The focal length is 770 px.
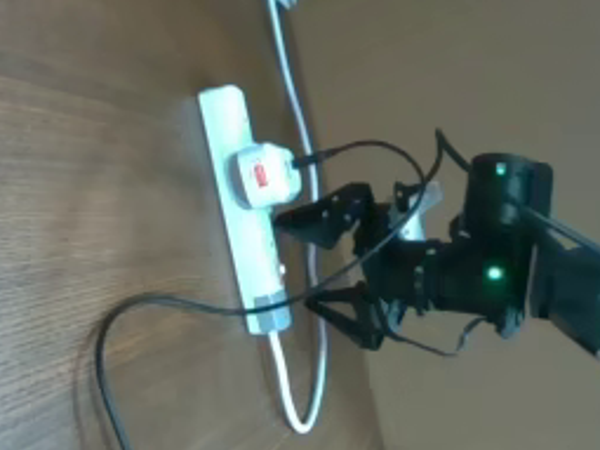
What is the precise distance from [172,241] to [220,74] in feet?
0.735

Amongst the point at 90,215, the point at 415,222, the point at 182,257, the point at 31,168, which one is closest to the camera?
the point at 31,168

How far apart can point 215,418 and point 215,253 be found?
0.127 m

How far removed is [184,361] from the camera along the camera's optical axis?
49.0 centimetres

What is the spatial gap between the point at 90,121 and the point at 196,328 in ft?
0.513

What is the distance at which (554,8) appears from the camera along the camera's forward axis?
0.894m

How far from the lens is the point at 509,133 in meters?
0.921

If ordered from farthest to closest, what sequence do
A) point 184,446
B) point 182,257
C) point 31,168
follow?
point 182,257
point 184,446
point 31,168

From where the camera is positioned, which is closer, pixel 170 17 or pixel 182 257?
pixel 182 257

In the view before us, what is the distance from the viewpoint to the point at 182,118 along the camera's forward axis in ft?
1.893

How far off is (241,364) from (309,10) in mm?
541

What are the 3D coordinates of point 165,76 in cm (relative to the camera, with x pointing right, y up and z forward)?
(-9.7, 10.8, 56.6)

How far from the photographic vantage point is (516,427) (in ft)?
3.124

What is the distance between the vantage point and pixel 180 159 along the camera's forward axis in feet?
1.824

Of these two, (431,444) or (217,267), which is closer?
(217,267)

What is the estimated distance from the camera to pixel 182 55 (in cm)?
60.7

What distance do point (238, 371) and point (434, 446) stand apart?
19.51 inches

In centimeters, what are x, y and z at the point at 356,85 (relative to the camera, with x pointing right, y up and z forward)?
(7.2, 17.4, 96.5)

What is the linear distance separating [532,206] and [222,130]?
0.251m

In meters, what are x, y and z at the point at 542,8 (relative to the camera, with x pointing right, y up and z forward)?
(0.288, 0.256, 0.898)

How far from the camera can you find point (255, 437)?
1.888 ft

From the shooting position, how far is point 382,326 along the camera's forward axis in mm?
633

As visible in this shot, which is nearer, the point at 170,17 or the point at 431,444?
the point at 170,17
